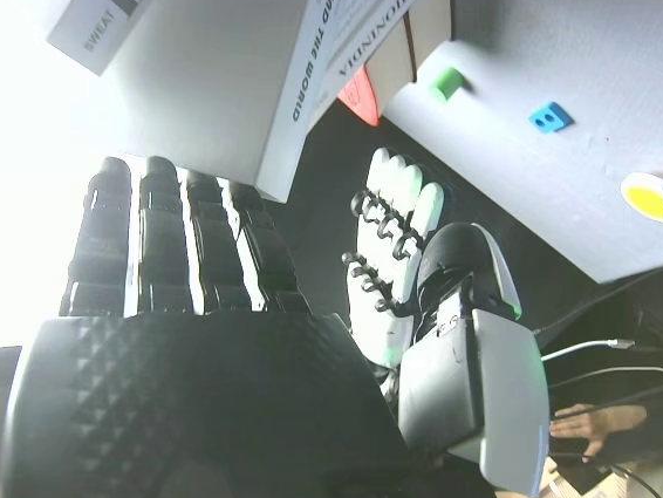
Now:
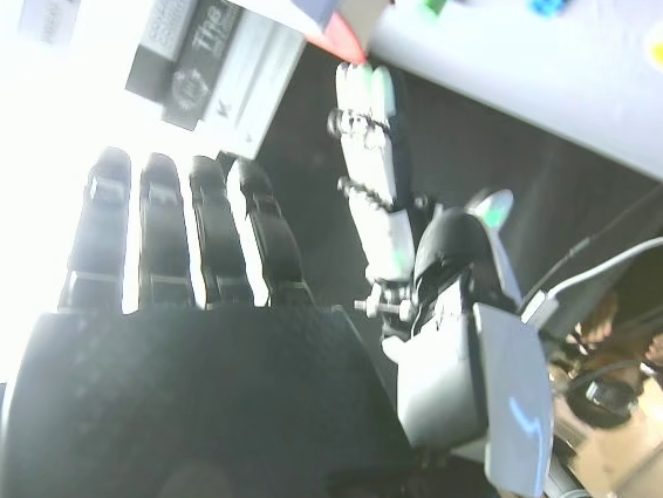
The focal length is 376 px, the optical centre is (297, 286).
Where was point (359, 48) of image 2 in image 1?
[375, 113]
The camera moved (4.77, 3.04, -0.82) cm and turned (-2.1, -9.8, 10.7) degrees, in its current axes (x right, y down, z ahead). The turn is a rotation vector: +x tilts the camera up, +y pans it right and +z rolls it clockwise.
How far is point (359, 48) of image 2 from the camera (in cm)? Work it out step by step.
In image 1: (375, 113)
Lens distortion: too large to triangulate
Estimated depth ≈ 38.0 cm
